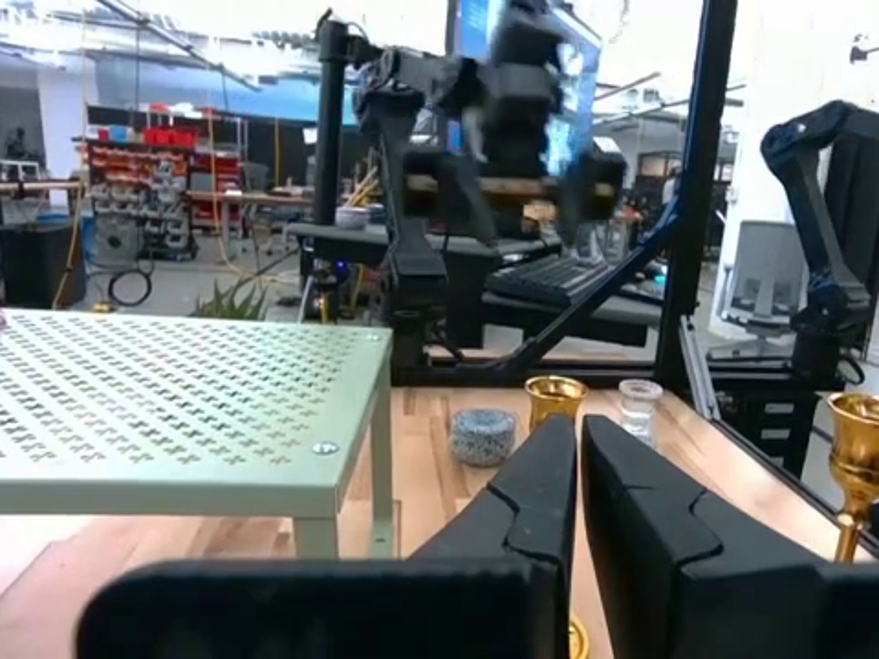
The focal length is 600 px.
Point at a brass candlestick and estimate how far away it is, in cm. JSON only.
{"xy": [559, 392], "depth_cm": 29.6}
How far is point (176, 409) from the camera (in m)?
0.253
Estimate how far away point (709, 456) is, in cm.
61.3
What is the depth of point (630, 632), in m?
0.075
